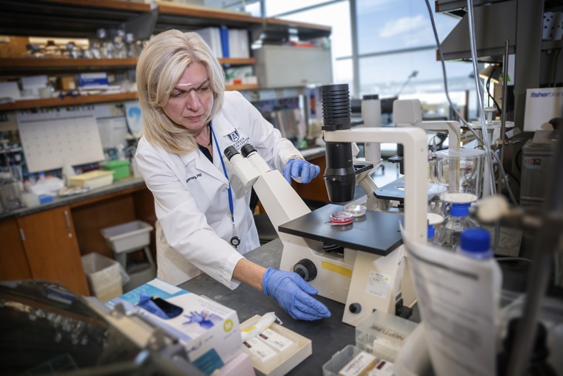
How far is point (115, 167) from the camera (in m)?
2.850
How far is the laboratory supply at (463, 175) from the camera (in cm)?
94.4
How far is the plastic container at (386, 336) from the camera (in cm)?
75.7
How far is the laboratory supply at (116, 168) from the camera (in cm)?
290.8
